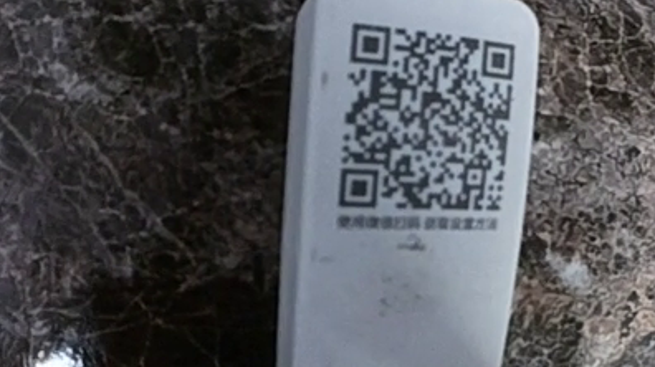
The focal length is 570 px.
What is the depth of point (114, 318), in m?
0.093
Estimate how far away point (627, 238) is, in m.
0.115
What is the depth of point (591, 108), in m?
0.109
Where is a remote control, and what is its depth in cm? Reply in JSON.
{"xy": [414, 75], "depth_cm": 7.4}
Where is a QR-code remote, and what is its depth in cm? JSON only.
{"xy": [425, 138], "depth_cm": 7.5}
